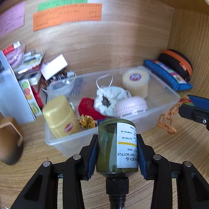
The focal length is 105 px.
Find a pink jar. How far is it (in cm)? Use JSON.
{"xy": [131, 108], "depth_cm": 16.9}
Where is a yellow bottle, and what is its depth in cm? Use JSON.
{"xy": [61, 118], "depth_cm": 12.4}
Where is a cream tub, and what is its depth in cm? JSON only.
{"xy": [135, 80], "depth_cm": 23.9}
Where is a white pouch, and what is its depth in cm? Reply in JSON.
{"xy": [109, 101], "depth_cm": 21.8}
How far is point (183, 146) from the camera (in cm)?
19.8
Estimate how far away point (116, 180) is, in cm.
7.7
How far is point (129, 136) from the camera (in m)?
0.095
